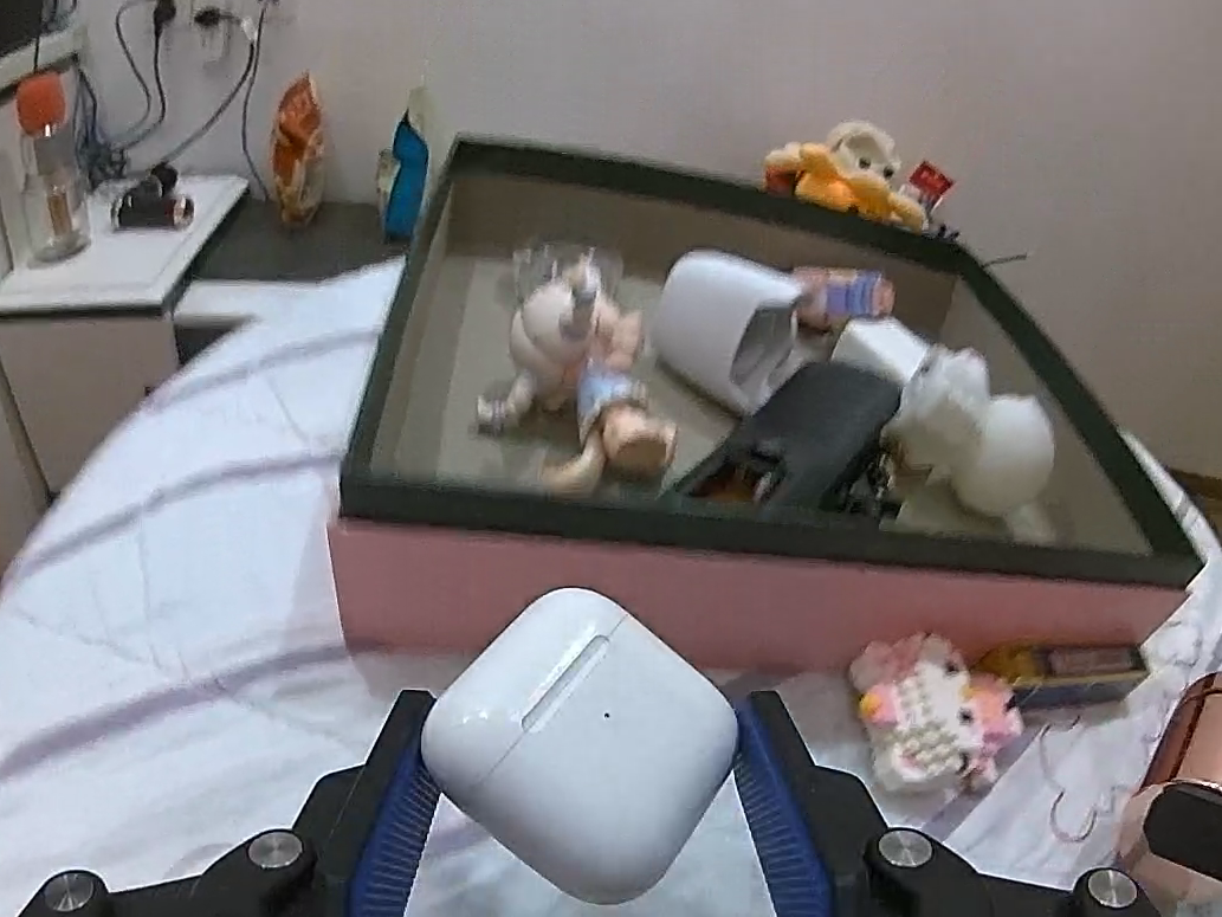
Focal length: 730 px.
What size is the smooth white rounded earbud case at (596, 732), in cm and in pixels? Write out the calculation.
Actual span: about 4.0 cm
Opposite edges: (502, 843), (669, 647)
Span in pixels = sqrt((669 - 502)^2 + (843 - 647)^2) = 257 px
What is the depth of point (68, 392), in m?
0.825
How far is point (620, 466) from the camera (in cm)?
22.7
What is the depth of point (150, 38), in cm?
79.4
